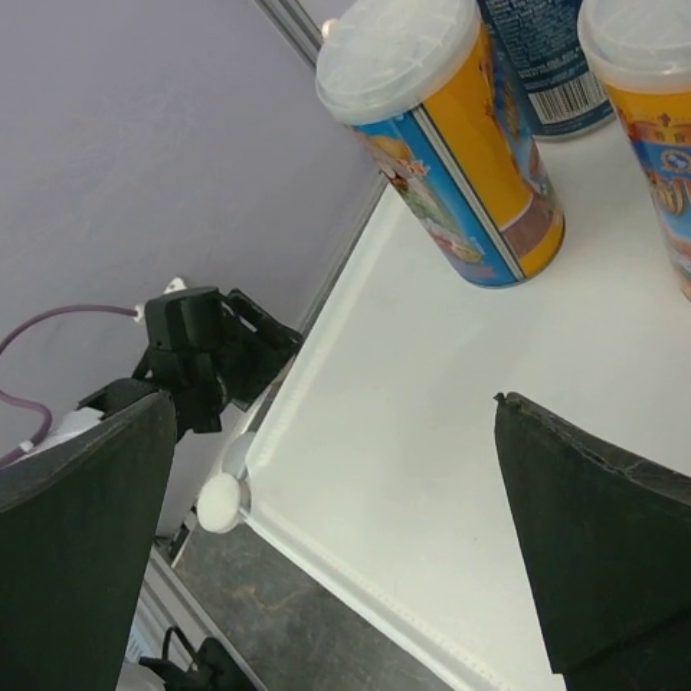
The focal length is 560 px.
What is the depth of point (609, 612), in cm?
8.5
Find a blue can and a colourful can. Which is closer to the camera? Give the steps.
Blue can: pixel (562, 100), depth ~ 28.7 cm
Colourful can: pixel (408, 72), depth ~ 19.1 cm
Compare the depths: 19.1 < 28.7
Closer: colourful can
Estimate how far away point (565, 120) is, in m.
0.299
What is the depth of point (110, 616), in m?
0.110
